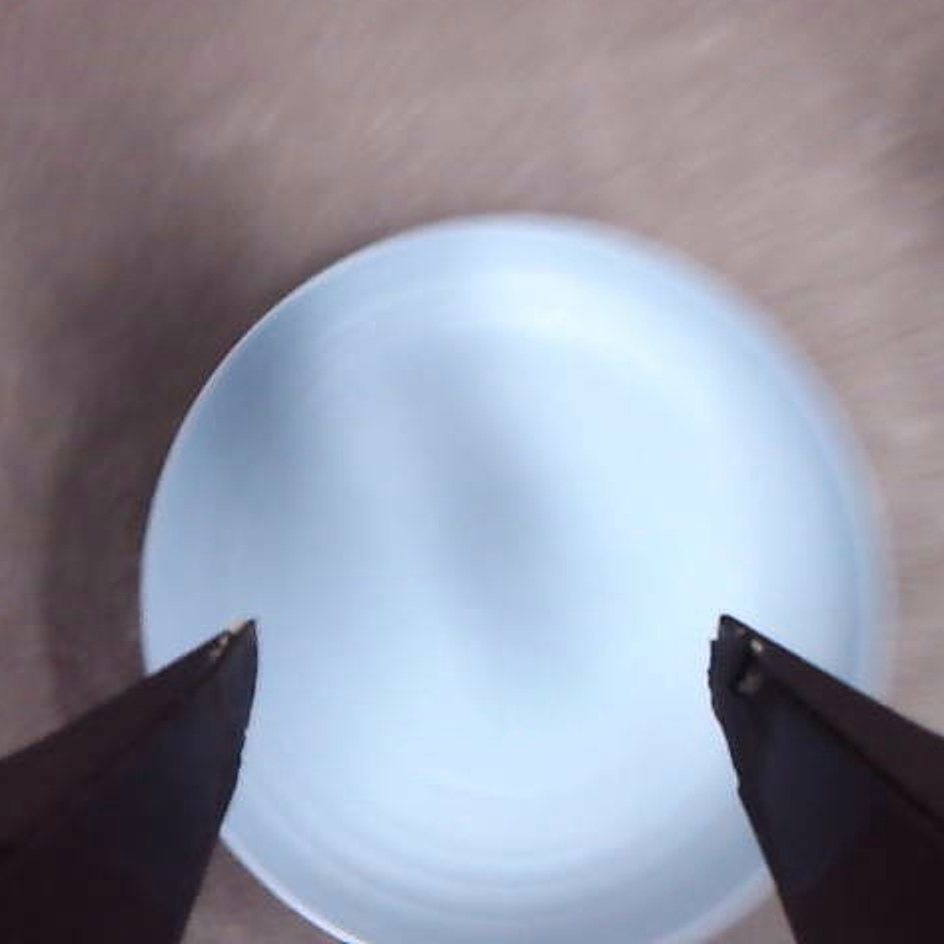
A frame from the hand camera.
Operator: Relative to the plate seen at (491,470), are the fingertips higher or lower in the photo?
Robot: lower
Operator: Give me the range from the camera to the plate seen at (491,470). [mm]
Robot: 267
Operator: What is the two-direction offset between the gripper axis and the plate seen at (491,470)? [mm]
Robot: 2 right, then 23 down
